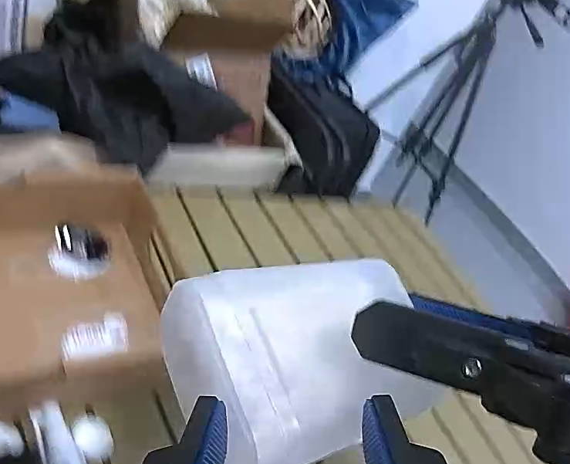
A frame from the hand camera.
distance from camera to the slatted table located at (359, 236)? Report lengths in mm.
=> 707 mm.
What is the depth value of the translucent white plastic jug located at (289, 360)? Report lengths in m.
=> 0.142 m.
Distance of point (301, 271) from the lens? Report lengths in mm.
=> 167 mm.
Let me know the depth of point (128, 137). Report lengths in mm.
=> 558 mm.
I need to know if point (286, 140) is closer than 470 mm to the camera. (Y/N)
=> N.
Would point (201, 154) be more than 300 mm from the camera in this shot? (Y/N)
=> Y.
